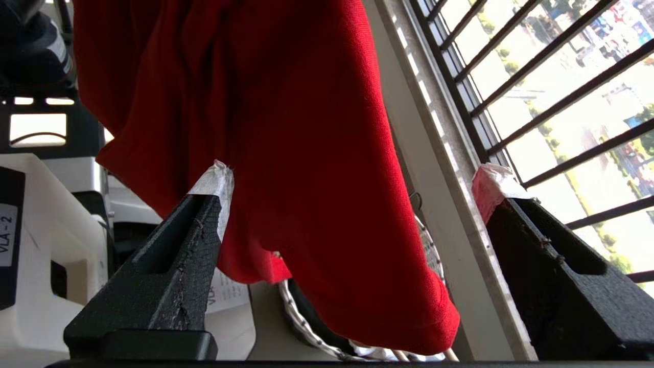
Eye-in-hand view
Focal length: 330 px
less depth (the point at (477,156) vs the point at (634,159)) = point at (634,159)
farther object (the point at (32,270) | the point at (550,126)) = point at (550,126)
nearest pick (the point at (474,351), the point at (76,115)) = point at (76,115)
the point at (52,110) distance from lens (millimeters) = 499
